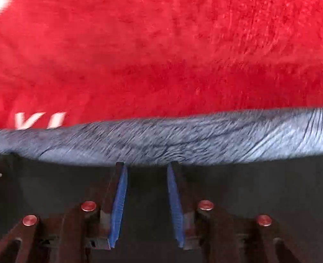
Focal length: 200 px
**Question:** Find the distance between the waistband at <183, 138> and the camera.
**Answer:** 4.9 inches.

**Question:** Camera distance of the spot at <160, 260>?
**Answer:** 4.3 inches.

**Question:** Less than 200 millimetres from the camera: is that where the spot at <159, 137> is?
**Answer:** Yes.

